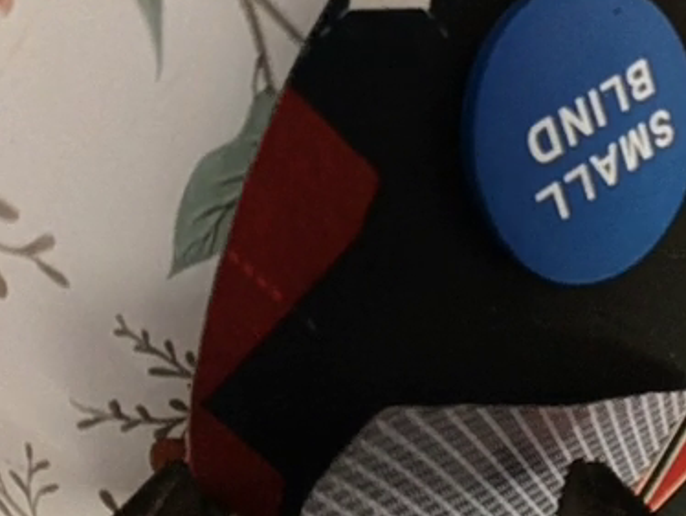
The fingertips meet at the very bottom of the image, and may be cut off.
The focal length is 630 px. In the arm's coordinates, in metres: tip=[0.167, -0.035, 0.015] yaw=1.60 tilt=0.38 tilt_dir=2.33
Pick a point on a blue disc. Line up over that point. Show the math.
Blue disc: pixel (582, 94)
Spot straight below the gripper: (379, 482)
Offset right in the picture: about 0.033 m
Offset up in the picture: about 0.063 m
Picture right, in the arm's axes = (cos(yaw), sin(yaw)) = (cos(1.60), sin(1.60)) = (-0.029, 1.000)
Picture up, in the arm's axes = (-sin(yaw), cos(yaw)) = (-1.000, -0.029)
Move = offset right * picture right + offset up * picture up = 0.033 * (-0.029, 1.000) + 0.063 * (-1.000, -0.029) = (-0.064, 0.031) m
Target = tip + move = (0.167, -0.035) + (-0.064, 0.031) = (0.103, -0.004) m
Length of the move = sqrt((-0.064)^2 + 0.031^2) = 0.071 m
Already lined up (within 0.02 m)? 0.071 >= 0.02, so no
